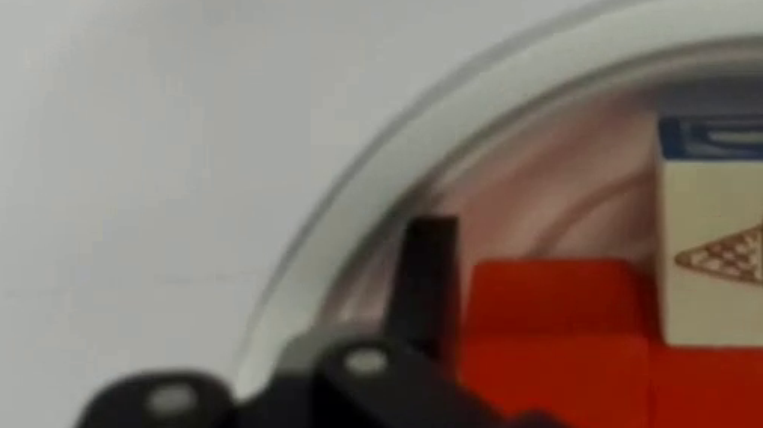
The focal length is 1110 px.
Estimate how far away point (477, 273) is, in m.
0.19
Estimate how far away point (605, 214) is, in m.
0.20
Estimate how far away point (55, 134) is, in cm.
20.1
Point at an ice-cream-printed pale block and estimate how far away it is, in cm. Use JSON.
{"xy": [759, 172], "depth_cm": 16.7}
